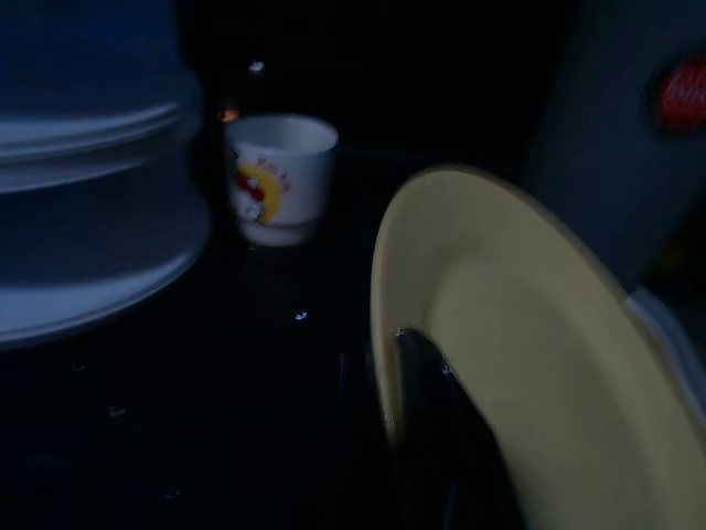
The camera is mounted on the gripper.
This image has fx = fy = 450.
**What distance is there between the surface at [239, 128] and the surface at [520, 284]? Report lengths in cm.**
roughly 25.1 centimetres

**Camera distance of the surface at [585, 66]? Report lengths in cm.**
roughly 26.1 centimetres

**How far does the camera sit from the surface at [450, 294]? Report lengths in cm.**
roughly 15.1 centimetres

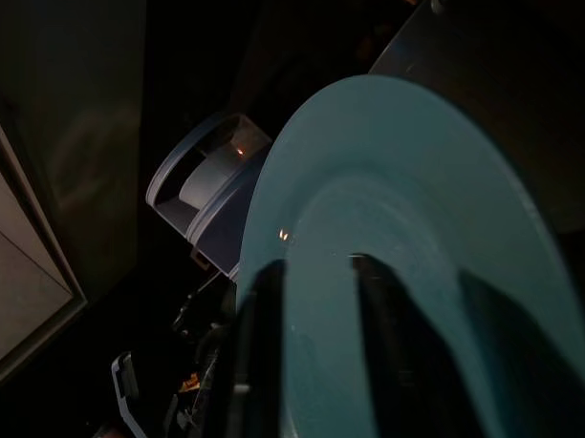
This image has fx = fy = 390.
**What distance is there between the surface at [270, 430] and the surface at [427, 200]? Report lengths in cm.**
roughly 8.0 centimetres

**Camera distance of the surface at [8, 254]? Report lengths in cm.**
roughly 105.1 centimetres

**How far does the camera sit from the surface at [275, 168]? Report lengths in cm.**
roughly 21.3 centimetres

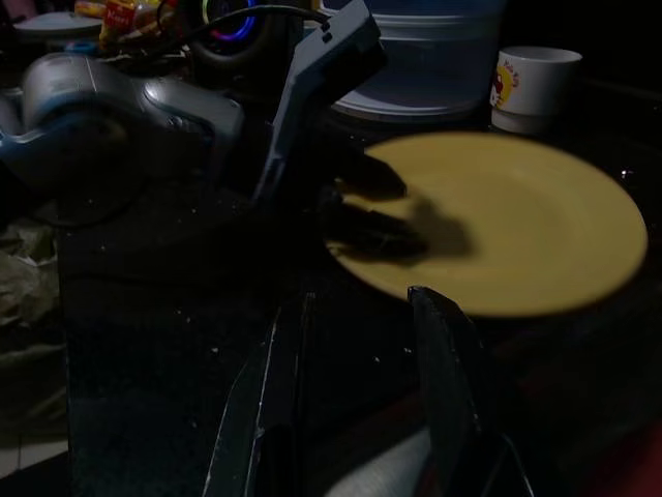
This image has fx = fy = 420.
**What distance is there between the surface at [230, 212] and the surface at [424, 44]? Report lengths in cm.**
roughly 31.4 centimetres

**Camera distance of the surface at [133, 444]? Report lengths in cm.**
roughly 17.3 centimetres

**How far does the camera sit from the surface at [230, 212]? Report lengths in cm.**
roughly 31.3 centimetres

